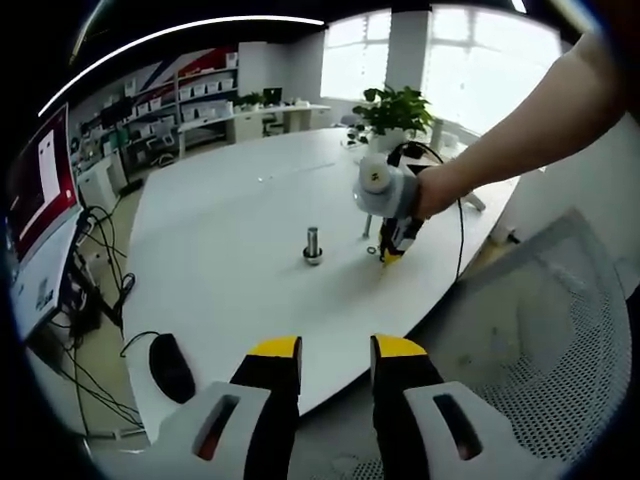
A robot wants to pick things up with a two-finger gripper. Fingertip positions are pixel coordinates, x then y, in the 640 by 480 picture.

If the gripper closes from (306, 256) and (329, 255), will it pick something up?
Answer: No

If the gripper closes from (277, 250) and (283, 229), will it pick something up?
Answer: No

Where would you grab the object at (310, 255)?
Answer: [[302, 246], [324, 245]]

